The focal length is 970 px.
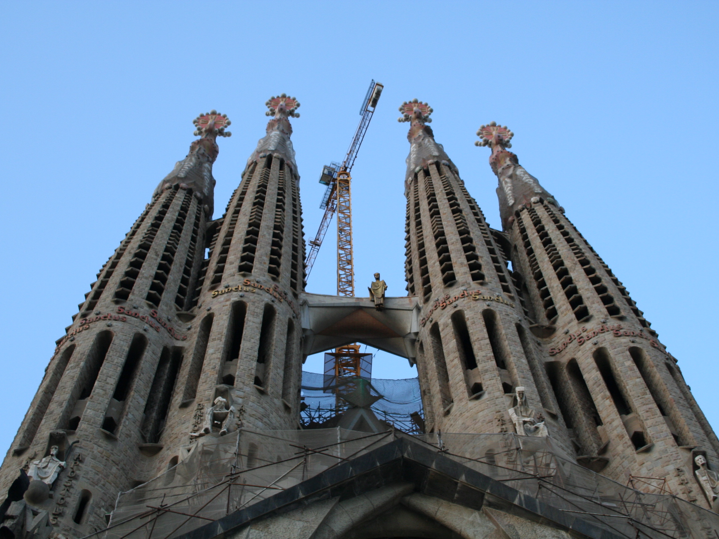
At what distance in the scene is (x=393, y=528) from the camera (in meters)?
17.3

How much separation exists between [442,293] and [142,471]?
1338cm

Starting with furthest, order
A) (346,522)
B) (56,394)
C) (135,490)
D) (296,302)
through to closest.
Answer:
(296,302), (56,394), (135,490), (346,522)

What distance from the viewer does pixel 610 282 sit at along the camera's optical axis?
109 ft

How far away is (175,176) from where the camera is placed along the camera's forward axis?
42.3 meters

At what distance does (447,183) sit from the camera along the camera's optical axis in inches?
1737

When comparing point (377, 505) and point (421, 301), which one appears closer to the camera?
point (377, 505)

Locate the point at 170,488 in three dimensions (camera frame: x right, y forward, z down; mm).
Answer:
(-3778, 19327, 4377)

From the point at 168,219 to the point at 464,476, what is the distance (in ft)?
76.5

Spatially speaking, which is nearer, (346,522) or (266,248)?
(346,522)

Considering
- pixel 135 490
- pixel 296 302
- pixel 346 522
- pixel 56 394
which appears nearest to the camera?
pixel 346 522

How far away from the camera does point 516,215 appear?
42149 millimetres

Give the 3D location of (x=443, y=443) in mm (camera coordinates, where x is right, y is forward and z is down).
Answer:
(1757, 20163, 3637)

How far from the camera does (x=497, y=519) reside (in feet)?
54.2

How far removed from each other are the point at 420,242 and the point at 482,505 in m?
23.5

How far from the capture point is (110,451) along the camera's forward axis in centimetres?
2418

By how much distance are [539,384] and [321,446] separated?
10.6 meters

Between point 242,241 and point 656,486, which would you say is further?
point 242,241

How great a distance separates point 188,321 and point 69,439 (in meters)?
8.89

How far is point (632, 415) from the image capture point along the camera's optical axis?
26.5 m

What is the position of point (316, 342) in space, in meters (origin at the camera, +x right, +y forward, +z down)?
(-1.63, 36.72, 2.77)

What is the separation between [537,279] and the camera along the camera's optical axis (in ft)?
119

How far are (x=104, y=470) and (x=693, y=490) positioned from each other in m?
14.1
